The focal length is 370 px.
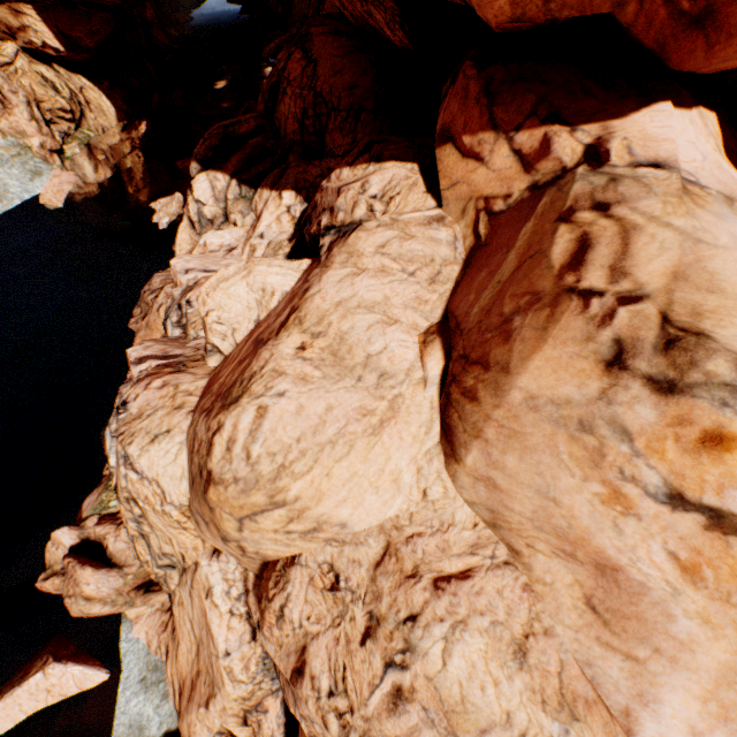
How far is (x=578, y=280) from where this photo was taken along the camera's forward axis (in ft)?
15.1

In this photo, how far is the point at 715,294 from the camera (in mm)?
4195

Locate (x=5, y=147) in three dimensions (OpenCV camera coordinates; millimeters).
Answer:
(-22831, -13858, 23156)

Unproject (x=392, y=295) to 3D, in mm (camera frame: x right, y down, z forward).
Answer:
(434, -1345, 6777)

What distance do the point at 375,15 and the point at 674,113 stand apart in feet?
28.6

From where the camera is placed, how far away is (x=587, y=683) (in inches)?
178

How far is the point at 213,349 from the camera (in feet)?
29.5

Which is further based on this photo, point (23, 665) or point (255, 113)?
point (255, 113)

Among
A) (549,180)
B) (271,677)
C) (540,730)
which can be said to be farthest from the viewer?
(271,677)

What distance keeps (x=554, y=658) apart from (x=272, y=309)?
7612 millimetres

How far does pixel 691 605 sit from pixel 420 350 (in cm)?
461

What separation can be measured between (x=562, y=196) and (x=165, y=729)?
593 inches

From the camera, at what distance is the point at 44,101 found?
24156 millimetres

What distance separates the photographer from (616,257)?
4758mm

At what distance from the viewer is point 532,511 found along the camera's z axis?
4.99m

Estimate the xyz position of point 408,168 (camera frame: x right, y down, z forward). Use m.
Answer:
(0.95, -4.78, 8.82)

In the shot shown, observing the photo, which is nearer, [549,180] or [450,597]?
[450,597]

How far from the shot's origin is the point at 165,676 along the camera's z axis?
10.1 m

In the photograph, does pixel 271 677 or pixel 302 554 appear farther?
pixel 271 677

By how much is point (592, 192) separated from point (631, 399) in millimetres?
3201

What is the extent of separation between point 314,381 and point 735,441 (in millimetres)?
5040

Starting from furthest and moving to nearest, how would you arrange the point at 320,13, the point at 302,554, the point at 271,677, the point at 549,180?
the point at 320,13 → the point at 271,677 → the point at 549,180 → the point at 302,554

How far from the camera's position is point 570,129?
6.18 m
